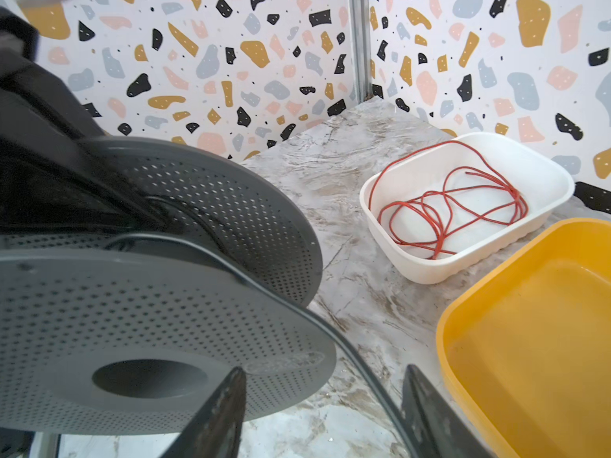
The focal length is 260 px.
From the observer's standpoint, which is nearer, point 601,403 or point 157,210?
point 157,210

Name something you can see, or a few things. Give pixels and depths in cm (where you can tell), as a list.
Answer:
- cable (348, 347)
- red wire (519, 203)
- white tub (422, 269): 28.6 cm
- yellow tub (574, 354): 24.3 cm

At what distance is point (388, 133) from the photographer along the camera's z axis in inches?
21.67

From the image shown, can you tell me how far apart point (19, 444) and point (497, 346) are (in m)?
0.543

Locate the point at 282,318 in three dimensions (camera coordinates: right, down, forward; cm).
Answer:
(-0.9, 3.5, 11.2)

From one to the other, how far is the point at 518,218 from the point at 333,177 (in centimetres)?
29.7

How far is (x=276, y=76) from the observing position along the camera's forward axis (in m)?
0.608

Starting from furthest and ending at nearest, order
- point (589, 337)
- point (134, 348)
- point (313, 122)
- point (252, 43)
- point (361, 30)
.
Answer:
point (313, 122) → point (361, 30) → point (252, 43) → point (589, 337) → point (134, 348)

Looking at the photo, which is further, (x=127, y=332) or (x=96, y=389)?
(x=96, y=389)

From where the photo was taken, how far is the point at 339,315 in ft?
1.086

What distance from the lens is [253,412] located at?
184mm

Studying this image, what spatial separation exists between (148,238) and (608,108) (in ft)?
1.627

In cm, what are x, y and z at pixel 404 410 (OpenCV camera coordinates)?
(3.6, 6.1, 9.3)

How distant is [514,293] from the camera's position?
289 mm

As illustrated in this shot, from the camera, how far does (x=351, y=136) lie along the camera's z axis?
575mm

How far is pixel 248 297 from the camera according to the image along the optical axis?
100mm

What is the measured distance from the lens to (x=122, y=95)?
0.522 meters

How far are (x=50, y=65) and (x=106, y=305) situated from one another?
0.577m
